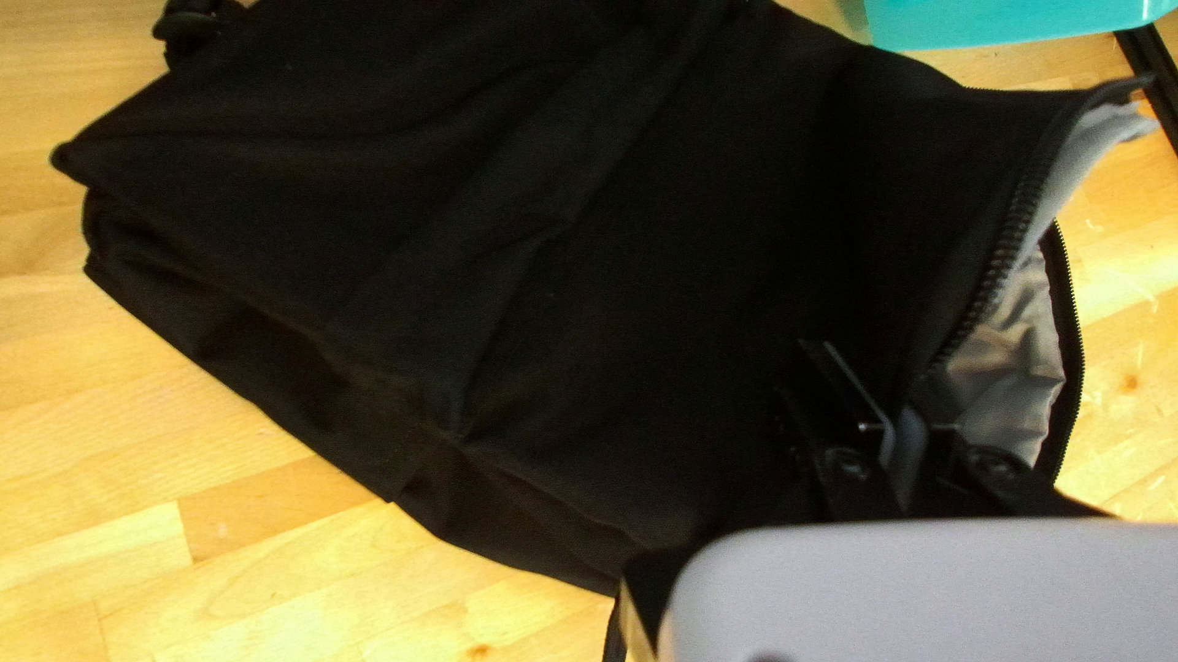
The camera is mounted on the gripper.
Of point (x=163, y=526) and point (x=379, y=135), point (x=163, y=526) is lower.
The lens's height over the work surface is 322 mm.
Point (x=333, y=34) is 104 mm above the work surface.
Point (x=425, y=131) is 117 mm above the work surface.
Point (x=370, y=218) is 116 mm above the work surface.
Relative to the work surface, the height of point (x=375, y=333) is 127 mm.
